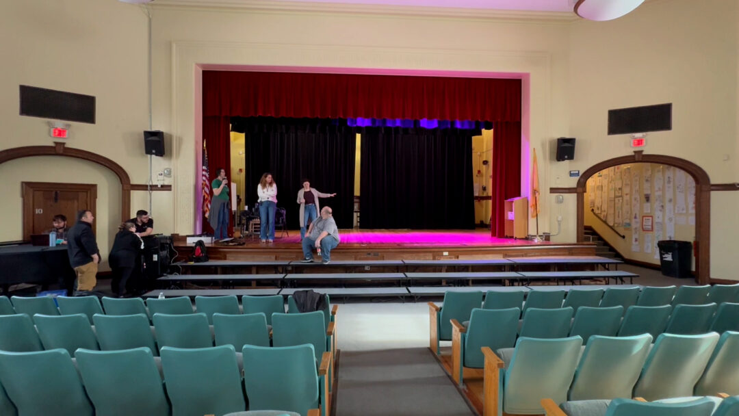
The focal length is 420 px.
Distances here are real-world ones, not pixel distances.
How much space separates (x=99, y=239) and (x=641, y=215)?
45.0 feet

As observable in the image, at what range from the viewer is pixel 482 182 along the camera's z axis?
16297 mm

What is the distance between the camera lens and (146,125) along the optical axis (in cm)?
973

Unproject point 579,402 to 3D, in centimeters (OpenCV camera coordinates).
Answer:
(114, 105, 229)

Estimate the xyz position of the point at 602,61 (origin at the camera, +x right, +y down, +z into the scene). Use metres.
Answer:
(5.64, -3.54, 10.23)

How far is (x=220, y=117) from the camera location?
1072 centimetres

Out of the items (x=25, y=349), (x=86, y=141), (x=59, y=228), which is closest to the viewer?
(x=25, y=349)

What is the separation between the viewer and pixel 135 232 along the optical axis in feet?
25.2

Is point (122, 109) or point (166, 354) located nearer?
point (166, 354)

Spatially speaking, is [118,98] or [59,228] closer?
[59,228]

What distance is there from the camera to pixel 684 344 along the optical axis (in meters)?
2.73

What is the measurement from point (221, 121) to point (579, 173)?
29.8 feet

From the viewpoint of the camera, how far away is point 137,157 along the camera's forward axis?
31.5 ft

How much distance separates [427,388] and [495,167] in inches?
338

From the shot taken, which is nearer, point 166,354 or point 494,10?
point 166,354

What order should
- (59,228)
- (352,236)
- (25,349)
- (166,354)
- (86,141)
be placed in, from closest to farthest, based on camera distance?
(166,354) → (25,349) → (59,228) → (86,141) → (352,236)

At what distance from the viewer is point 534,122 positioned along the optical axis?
10555 mm

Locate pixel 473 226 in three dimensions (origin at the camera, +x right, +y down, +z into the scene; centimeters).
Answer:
(390, 70, 1577)

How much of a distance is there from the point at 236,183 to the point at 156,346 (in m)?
12.7

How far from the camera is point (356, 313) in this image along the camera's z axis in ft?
21.5

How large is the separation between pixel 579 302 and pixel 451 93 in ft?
23.6

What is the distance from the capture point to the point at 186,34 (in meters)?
9.80

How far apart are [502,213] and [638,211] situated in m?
4.02
